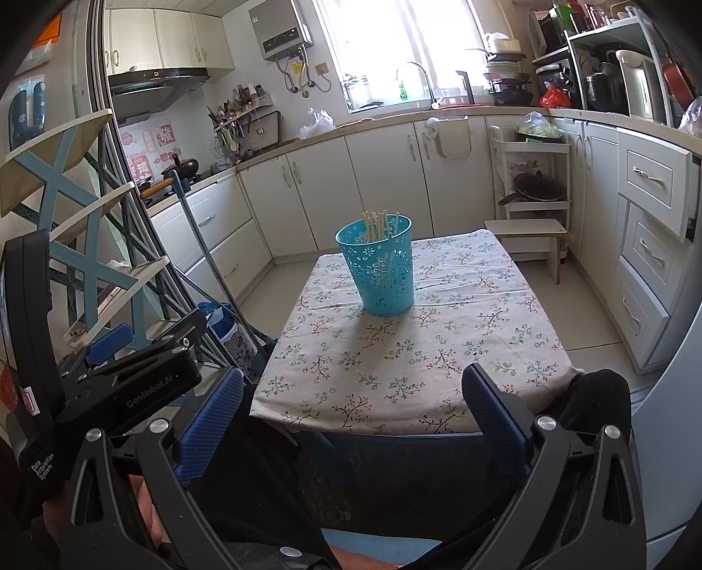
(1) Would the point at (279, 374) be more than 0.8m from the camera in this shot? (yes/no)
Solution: No
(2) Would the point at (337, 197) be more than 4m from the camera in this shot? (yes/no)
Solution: No
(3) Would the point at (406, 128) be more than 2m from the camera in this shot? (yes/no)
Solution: No
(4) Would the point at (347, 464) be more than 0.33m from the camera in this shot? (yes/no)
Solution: Yes
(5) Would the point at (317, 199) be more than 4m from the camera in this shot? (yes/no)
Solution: No
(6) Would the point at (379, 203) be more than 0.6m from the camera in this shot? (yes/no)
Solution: Yes
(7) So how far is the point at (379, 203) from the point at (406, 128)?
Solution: About 0.45m
